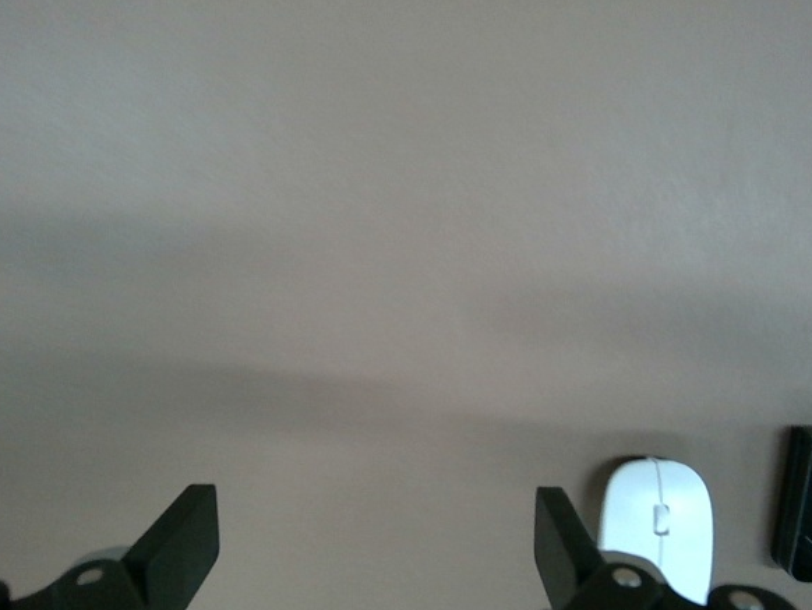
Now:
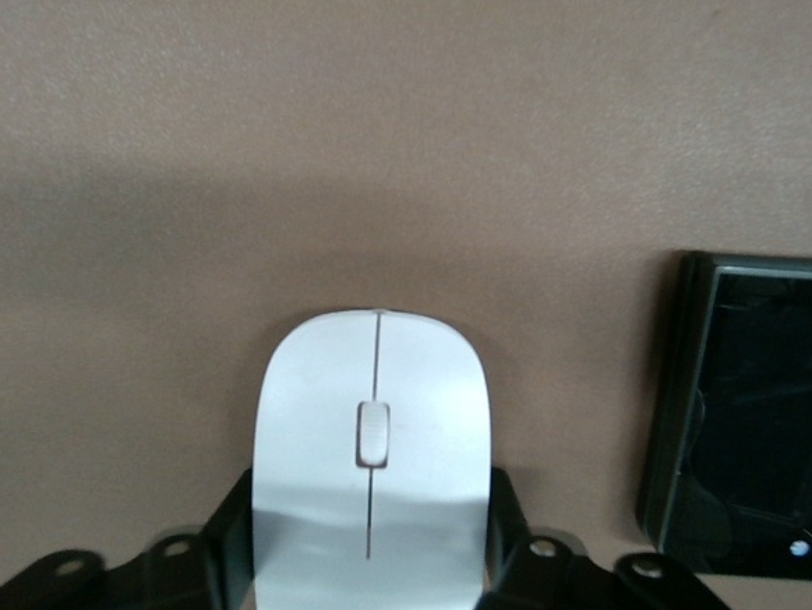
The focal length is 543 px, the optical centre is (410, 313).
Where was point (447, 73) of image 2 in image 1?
[687, 354]
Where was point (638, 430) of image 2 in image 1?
[771, 509]
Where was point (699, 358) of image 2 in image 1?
[805, 479]
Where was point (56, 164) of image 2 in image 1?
[504, 393]
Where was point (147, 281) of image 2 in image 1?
[540, 444]
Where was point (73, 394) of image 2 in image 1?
[496, 497]
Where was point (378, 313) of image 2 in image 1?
[654, 461]
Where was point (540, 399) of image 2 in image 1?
[724, 495]
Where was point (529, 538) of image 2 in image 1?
on the gripper
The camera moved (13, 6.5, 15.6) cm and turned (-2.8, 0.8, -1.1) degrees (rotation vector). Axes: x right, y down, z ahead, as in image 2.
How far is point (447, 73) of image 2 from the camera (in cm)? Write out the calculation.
Match in image 1: (687, 354)
Lens distortion: small
Corrected for the turn = (687, 354) rotated by (2.8, -0.8, 1.1) degrees = (676, 332)
Disparity in y = 332 − 73 = 259 px
Pixels from centre = 332 − 313 = 19 px
Depth = (focal length × move down − pixels from centre × move ahead) ÷ disparity = (543 × 6.5 − 19 × 15.6) ÷ 259 = (3529.5 − 296.4) ÷ 259 = 3233.1 ÷ 259 = 12.5 cm
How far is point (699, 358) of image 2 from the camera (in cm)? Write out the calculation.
Match in image 1: (805, 479)
Lens distortion: small
Corrected for the turn = (805, 479) rotated by (2.8, -0.8, 1.1) degrees = (785, 456)
Disparity in y = 456 − 358 = 98 px
Pixels from centre = 456 − 313 = 143 px
Depth = (focal length × move down − pixels from centre × move ahead) ÷ disparity = (543 × 6.5 − 143 × 15.6) ÷ 98 = (3529.5 − 2230.8) ÷ 98 = 1298.7 ÷ 98 = 13.3 cm
